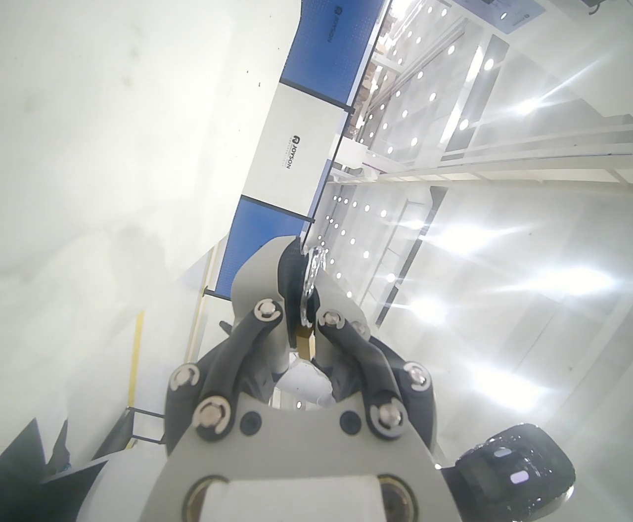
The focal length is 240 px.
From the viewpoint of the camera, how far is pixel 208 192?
39.2 centimetres

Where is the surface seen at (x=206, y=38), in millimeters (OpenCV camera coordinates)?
(-94, -209, 208)

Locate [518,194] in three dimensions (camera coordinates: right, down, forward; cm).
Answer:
(425.7, -134.7, 454.3)

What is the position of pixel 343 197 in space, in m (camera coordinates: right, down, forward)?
(1.578, -2.751, 10.343)

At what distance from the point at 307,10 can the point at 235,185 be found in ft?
10.736

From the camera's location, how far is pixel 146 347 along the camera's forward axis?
2.073 meters

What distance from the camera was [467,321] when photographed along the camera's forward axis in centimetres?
475.6

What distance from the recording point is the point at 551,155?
3.708 meters

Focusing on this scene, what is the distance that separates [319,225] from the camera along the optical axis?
423.56 inches

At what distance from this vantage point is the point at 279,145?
9.702 feet

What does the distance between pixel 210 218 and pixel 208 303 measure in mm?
3497

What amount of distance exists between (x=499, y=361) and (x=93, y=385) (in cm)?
551.5

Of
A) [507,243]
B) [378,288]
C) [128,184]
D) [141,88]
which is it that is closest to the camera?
[141,88]

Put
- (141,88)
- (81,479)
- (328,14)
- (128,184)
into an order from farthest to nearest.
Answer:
(328,14) > (81,479) > (128,184) > (141,88)

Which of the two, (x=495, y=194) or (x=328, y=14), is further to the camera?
(x=495, y=194)

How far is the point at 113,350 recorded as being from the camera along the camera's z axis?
4.963 feet

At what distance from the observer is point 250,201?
316.6 cm

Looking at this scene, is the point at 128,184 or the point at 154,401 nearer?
the point at 128,184

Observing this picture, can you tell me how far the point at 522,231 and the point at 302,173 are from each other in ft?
14.321

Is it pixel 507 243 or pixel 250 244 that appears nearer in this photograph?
pixel 250 244

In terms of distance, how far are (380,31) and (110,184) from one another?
3.710 m

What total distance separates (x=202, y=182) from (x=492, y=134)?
6495 millimetres

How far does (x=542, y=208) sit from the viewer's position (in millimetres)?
4069
